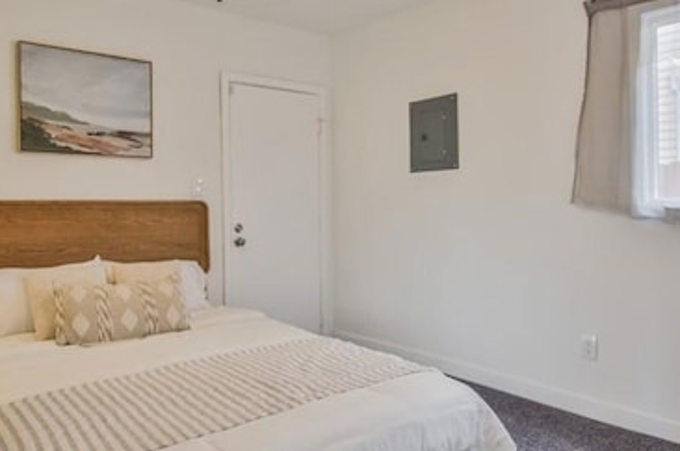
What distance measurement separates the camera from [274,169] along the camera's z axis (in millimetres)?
4141

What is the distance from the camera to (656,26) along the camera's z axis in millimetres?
2830

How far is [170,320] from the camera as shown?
2.71 meters

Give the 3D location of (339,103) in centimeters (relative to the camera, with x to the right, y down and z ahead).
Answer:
(-2, -99, 446)

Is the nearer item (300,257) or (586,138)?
(586,138)

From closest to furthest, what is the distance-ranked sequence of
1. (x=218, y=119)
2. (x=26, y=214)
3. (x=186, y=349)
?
1. (x=186, y=349)
2. (x=26, y=214)
3. (x=218, y=119)

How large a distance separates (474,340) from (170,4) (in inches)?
116

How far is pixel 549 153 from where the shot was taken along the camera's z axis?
3.25 m

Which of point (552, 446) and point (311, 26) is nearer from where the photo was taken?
point (552, 446)

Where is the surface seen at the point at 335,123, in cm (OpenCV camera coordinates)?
(-5, -83, 449)

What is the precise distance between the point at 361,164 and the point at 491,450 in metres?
2.58

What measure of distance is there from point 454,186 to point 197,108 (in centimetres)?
180

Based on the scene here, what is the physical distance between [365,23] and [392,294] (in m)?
2.04

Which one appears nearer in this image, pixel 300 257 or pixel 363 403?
pixel 363 403

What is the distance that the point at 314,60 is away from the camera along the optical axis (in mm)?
4402

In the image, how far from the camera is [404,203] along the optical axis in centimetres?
402

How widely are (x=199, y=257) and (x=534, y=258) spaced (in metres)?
2.10

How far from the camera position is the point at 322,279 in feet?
14.6

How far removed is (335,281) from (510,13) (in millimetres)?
2315

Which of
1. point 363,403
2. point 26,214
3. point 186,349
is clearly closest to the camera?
point 363,403

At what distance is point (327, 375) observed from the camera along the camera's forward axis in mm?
2123

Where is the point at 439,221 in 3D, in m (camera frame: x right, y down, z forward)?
(0.65, -0.03, 3.80)

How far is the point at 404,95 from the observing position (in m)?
3.98
